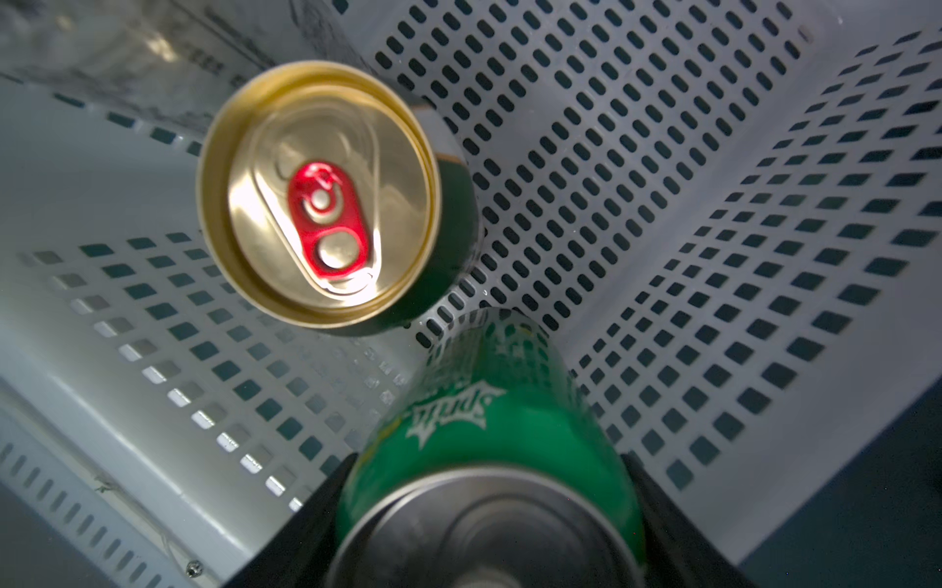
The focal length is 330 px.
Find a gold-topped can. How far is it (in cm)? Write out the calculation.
Position in the image: (338, 209)
Endpoints: (283, 320), (391, 86)
Size in pixels = sqrt((391 - 283)^2 + (320 - 86)^2) = 258 px
Physical size: about 5.3 cm
Depth = focal length * physical size / size in pixels = 330 * 5.3 / 258 = 6.8 cm
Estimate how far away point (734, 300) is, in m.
0.133
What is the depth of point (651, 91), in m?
0.179
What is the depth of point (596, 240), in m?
0.187
